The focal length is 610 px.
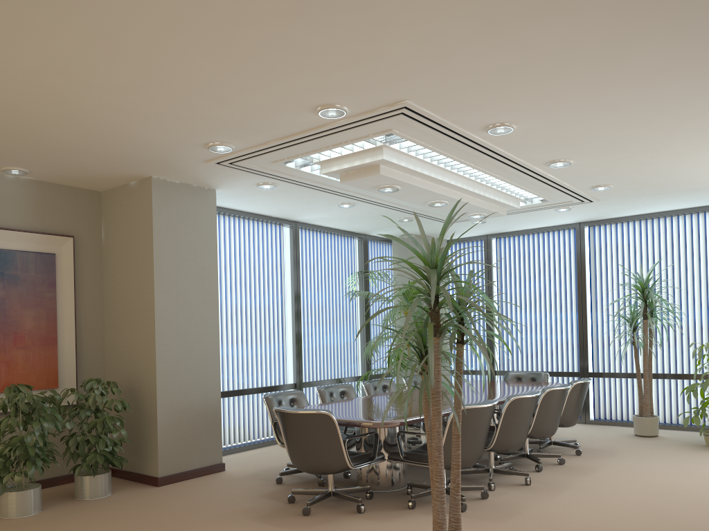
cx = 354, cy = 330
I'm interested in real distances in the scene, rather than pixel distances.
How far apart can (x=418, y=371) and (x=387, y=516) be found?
2260 mm

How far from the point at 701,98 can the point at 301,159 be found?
3284 millimetres

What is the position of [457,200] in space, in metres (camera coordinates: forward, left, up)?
(6.58, -1.11, 1.40)

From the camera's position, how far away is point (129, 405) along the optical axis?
5.95 metres

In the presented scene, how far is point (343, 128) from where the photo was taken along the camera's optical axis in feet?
15.5

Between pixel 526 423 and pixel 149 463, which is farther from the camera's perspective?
pixel 149 463

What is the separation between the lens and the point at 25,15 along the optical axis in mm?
2995

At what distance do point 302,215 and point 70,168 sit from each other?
10.3 ft

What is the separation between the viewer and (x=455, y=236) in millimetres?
10196

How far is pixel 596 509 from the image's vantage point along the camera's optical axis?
4820 millimetres

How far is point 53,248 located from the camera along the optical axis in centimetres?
612

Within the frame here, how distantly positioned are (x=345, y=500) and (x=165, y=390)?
2142mm

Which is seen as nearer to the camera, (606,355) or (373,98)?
(373,98)

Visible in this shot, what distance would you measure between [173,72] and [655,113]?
347cm

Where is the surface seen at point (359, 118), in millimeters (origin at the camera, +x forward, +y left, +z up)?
(4502, -38, 1564)

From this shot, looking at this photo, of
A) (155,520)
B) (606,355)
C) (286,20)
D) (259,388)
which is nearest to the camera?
(286,20)

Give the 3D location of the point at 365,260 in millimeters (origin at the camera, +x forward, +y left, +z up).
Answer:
(9778, -172, 1123)

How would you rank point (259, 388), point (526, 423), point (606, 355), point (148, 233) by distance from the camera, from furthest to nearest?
point (606, 355), point (259, 388), point (148, 233), point (526, 423)

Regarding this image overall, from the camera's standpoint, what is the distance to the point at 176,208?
6199mm

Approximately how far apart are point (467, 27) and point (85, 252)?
4.73 m

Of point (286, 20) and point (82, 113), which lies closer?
point (286, 20)

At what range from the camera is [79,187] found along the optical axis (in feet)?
20.8

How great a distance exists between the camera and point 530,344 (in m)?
9.86
